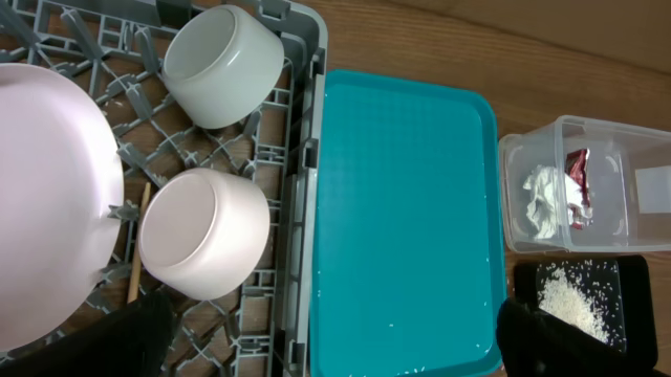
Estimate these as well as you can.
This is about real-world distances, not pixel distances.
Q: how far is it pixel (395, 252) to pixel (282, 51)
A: 11.3 inches
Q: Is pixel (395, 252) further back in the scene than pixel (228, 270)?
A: yes
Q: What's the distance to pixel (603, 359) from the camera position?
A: 2.4 inches
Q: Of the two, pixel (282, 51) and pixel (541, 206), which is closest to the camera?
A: pixel (282, 51)
